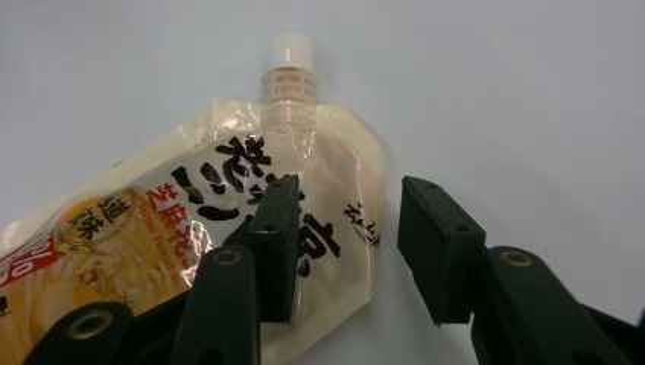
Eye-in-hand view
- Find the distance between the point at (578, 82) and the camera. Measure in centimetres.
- Around 14.1cm.
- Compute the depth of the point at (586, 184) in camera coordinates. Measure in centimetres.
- Around 12.6cm.
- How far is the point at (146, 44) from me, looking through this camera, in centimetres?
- Around 14.8cm.
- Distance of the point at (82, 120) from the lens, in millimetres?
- Around 135mm.
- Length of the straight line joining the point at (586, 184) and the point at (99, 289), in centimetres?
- Around 17.1cm.
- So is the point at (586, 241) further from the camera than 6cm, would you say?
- Yes.
